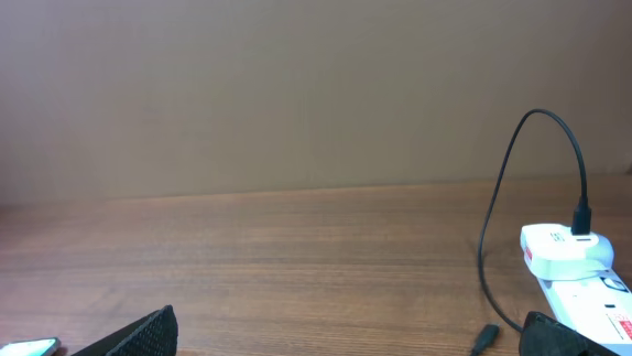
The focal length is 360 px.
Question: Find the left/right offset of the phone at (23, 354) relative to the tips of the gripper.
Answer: 32.3 cm to the left, approximately.

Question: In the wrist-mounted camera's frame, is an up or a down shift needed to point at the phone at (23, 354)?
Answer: Needs to go down.

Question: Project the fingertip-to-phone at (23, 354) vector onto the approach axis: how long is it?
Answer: It's 18.1 cm.

